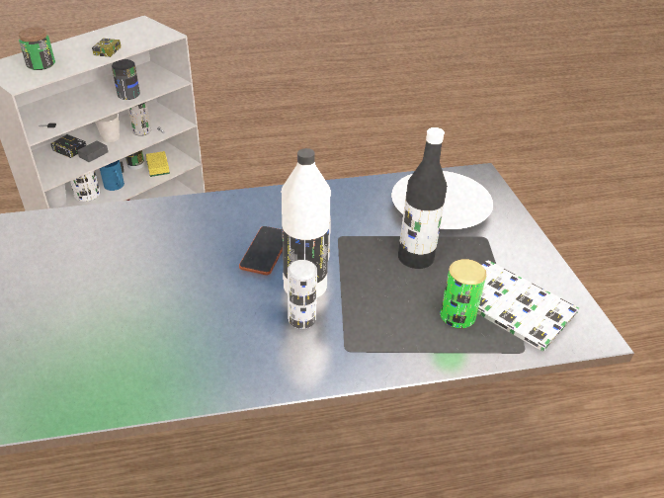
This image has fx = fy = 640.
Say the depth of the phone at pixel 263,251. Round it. That's 135 centimeters.
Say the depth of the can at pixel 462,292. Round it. That's 115 centimeters.
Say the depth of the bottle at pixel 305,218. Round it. That's 112 centimeters.
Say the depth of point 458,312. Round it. That's 118 centimeters.
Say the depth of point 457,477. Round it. That's 179 centimeters.
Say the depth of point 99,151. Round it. That's 207 centimeters.
